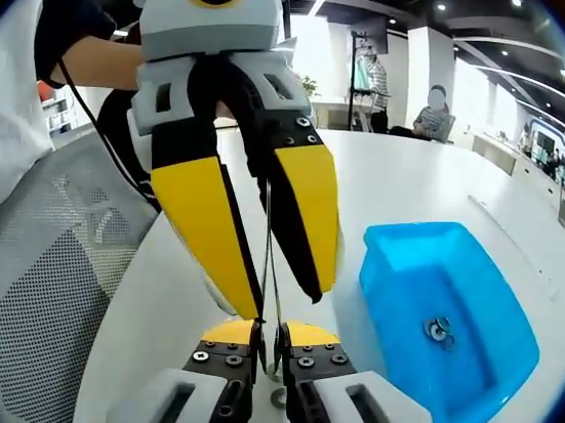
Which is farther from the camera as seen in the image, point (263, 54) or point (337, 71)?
point (337, 71)

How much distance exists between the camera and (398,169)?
1.352 ft

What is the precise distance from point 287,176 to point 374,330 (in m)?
0.14

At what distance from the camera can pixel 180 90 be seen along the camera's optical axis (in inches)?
2.85

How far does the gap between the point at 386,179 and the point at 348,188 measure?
0.10 m

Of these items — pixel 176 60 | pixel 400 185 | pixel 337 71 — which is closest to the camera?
pixel 176 60

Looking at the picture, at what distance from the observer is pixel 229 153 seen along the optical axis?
0.49 m

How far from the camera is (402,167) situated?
427mm

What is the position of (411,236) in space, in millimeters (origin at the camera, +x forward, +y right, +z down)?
(164, 113, 20)

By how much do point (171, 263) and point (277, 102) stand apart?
0.19m

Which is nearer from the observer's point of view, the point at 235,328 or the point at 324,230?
the point at 324,230

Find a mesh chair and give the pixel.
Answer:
[36,282]

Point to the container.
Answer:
[476,270]

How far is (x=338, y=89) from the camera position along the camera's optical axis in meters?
3.45

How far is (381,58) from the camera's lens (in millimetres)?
3046

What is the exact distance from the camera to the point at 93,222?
184 mm

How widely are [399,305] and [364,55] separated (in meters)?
2.03

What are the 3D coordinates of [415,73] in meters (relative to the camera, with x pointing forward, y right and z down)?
(2.889, 2.539, -2.649)

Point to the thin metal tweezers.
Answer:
(269, 227)

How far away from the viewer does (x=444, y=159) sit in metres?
0.52

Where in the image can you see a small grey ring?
(278, 395)
